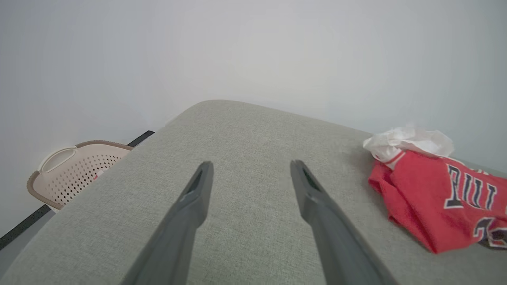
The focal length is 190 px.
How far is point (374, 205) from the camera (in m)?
0.25
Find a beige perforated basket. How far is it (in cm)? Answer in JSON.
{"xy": [69, 167], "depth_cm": 56.7}
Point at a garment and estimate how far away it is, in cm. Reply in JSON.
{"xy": [446, 199], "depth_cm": 21.4}
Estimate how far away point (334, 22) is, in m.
0.46
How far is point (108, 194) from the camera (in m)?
0.24
